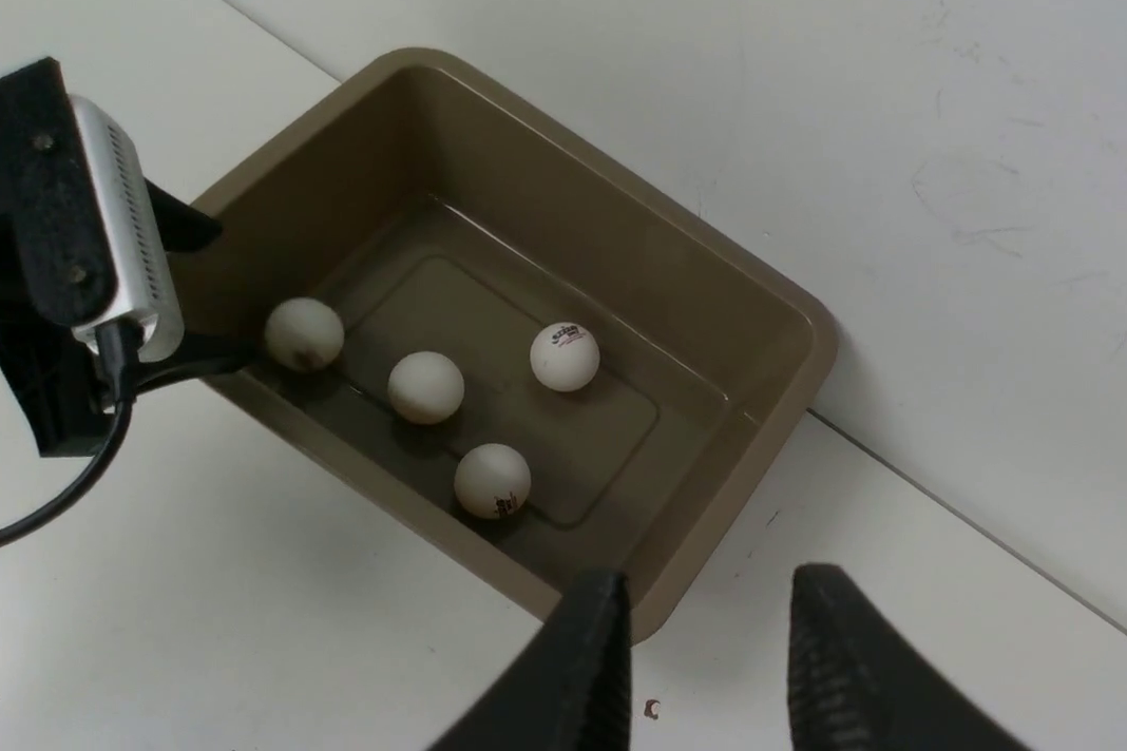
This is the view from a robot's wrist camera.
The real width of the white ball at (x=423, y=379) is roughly 3.9 centimeters.
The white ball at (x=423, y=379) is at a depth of 50.4 centimeters.
